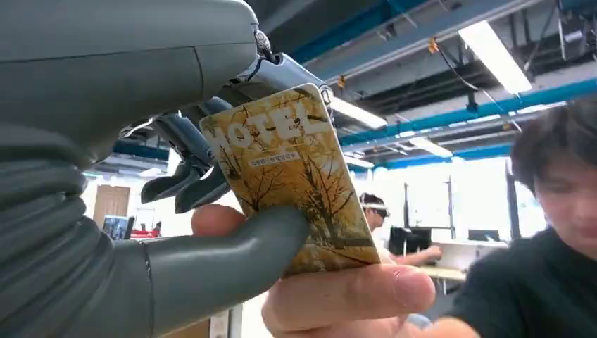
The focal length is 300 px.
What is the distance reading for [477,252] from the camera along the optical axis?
2.330 meters
